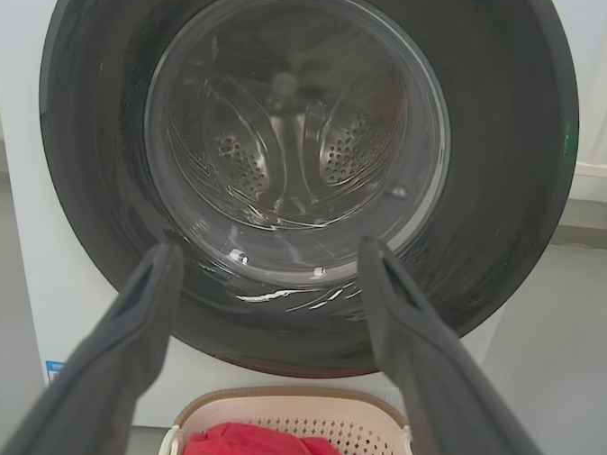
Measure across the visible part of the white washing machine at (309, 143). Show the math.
Actual size ≈ 56.9 cm
Edge pixels: (5, 143), (576, 143)
Apparent size = 576 - 5 = 571 px
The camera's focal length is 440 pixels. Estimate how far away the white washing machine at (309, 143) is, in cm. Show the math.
Distance from the camera = focal length · actual size / apparent size = 440 · 56.9 / 571 = 43.8 cm
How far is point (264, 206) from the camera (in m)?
0.52
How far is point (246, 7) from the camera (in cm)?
41.4
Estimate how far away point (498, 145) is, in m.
0.44
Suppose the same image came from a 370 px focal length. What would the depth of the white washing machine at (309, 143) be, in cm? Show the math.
Distance from the camera = focal length · actual size / apparent size = 370 · 56.9 / 571 = 36.9 cm
